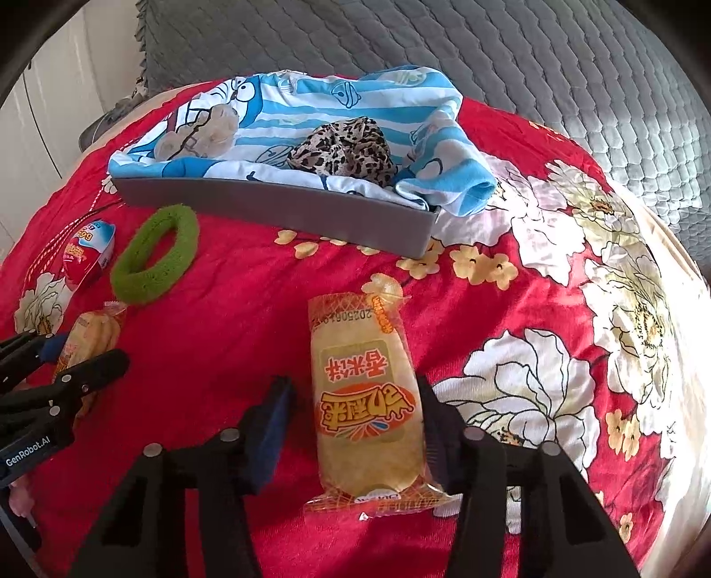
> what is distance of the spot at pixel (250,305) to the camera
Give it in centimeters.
13.9
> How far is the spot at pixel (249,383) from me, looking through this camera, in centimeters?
12.0
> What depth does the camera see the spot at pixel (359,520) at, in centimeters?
9.1
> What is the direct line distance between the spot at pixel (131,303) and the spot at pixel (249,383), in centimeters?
9.6
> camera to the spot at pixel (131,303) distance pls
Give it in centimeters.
12.7
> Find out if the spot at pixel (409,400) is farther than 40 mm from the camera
Yes.
